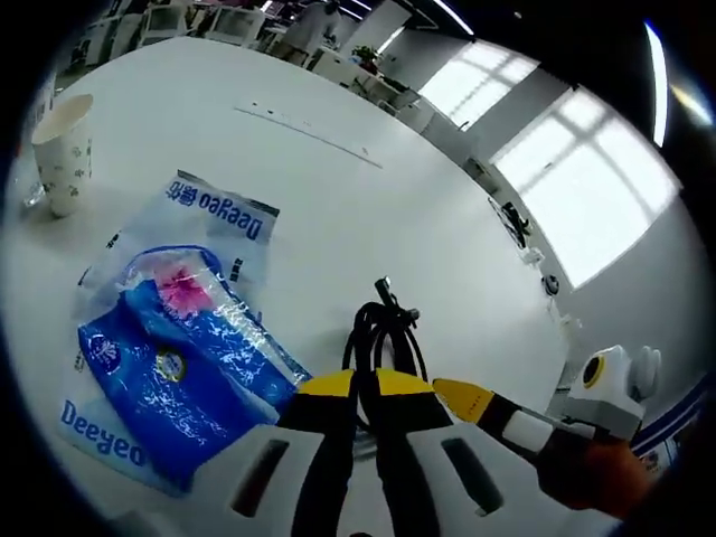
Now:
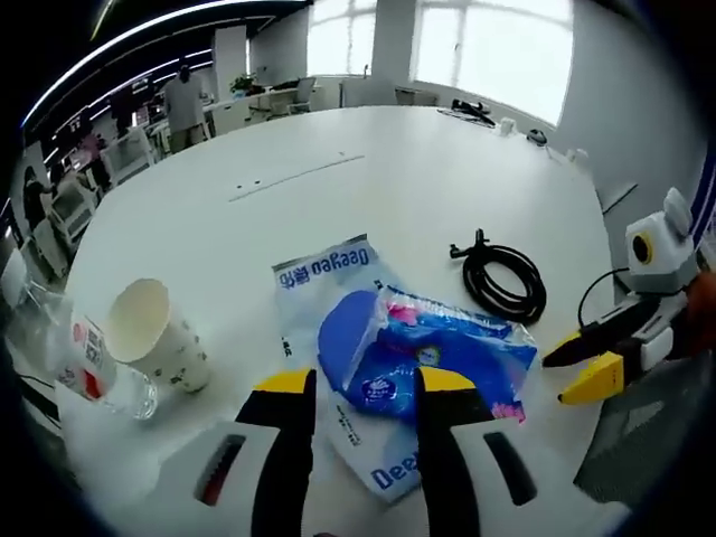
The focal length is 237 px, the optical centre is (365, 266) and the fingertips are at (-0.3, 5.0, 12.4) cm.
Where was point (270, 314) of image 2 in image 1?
[139, 207]
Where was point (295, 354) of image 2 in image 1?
[112, 251]
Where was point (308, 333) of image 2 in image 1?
[135, 246]
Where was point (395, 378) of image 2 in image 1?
[125, 357]
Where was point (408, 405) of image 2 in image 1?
[115, 394]
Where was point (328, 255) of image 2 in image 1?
[223, 198]
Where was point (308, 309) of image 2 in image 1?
[160, 228]
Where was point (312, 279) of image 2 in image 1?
[193, 207]
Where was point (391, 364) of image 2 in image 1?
[135, 339]
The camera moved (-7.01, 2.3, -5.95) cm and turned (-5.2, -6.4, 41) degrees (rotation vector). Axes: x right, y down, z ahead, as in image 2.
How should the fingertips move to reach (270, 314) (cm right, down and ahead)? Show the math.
Same point in image 1: (139, 207)
Lens distortion: too large to triangulate
Depth ≈ 20.1 cm
Right of the camera ≈ -8.7 cm
Down from the camera ≈ 4.4 cm
From the fingertips = (right, down, depth) - fingertips = (-8.7, 4.4, 20.1) - (-0.3, 5.0, 12.4) = (-8.4, -0.6, 7.7) cm
Between the fingers? no
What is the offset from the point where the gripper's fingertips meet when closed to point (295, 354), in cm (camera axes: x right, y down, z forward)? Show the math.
Same point in image 1: (112, 251)
Lens distortion: too large to triangulate
Depth ≈ 16.5 cm
Right of the camera ≈ -5.2 cm
Down from the camera ≈ 6.6 cm
From the fingertips = (right, down, depth) - fingertips = (-5.2, 6.6, 16.5) - (-0.3, 5.0, 12.4) = (-4.9, 1.6, 4.1) cm
Between the fingers? no
